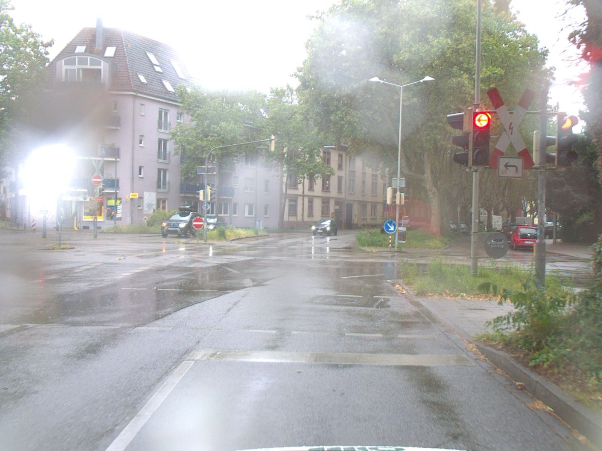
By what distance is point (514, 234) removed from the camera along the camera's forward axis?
1508 inches

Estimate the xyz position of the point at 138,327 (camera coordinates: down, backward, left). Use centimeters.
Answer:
(128, -813, 215)

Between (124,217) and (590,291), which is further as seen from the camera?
(124,217)

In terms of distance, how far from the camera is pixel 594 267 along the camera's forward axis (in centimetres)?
616

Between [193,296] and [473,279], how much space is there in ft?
73.6

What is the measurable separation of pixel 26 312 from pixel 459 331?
6327 mm

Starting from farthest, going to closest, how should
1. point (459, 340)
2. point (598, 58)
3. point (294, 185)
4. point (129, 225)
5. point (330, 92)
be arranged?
point (294, 185) > point (129, 225) > point (330, 92) > point (459, 340) > point (598, 58)

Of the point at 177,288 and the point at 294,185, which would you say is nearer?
the point at 177,288

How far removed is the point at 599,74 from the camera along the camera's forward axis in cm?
582

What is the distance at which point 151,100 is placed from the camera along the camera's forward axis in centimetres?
5799

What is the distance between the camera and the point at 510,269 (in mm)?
14321

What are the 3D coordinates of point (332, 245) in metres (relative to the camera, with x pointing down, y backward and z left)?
(0.98, -30.53, -1.57)

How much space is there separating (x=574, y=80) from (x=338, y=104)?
3072 cm

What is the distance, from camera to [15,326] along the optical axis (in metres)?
8.20

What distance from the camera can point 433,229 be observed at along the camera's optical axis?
3881cm

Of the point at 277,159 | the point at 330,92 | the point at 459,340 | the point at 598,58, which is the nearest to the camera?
the point at 598,58

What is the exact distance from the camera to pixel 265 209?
7330 centimetres

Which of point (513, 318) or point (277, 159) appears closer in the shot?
point (513, 318)

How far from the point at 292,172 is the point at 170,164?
13.7 metres

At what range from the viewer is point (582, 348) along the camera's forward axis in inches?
215

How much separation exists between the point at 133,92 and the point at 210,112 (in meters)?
7.50

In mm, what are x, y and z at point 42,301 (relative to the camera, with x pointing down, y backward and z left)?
(1215, -10303, 4301)

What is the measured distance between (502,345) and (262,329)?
3072 millimetres
